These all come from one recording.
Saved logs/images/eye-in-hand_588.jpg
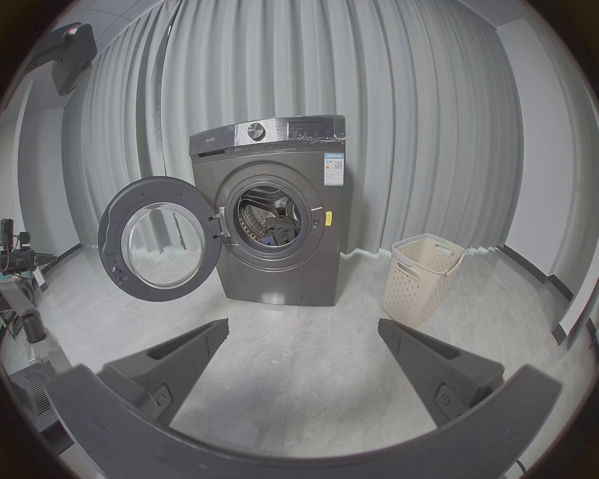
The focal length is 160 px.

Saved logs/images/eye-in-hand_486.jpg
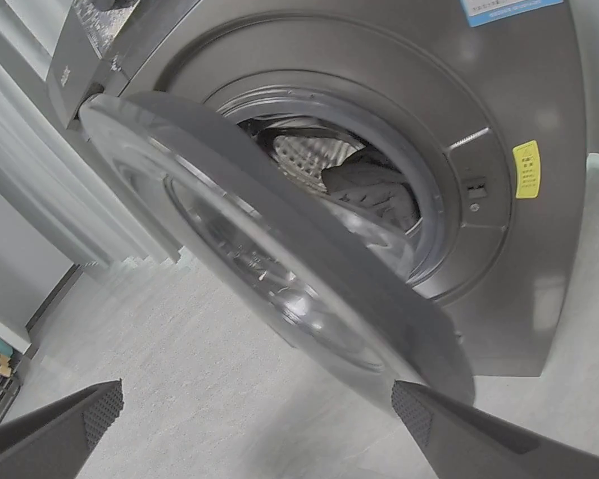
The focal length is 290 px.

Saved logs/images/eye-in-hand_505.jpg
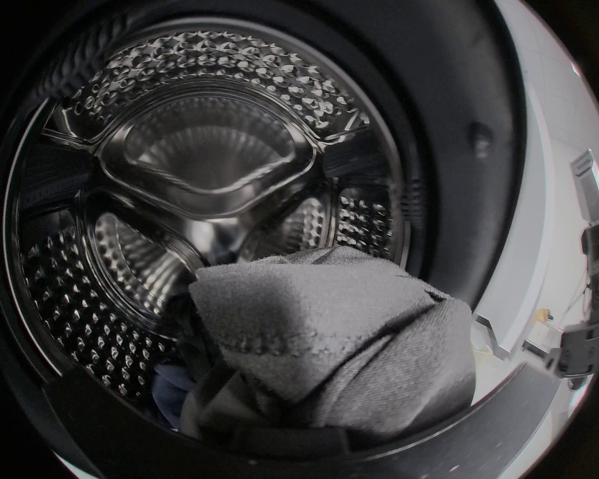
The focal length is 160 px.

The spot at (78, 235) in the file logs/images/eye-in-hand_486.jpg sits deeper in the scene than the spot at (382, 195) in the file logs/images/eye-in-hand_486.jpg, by 155.0 cm.
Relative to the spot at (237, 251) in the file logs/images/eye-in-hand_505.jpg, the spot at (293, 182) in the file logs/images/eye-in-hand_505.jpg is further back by 4.4 cm.
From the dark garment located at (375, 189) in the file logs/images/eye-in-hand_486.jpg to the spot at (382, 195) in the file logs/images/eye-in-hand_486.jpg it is 1.5 cm.
